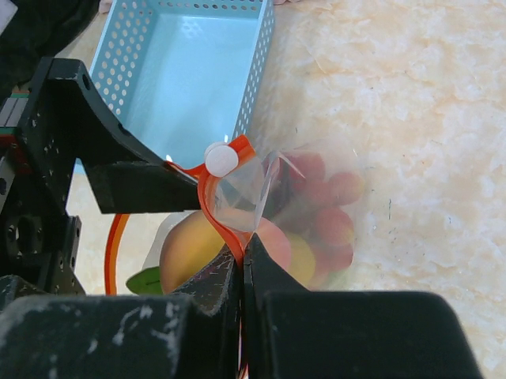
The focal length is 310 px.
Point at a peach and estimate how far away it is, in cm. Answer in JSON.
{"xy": [346, 185], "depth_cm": 38.4}
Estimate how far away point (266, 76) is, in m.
0.434
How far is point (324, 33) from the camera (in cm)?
42.8
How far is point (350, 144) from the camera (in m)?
0.393
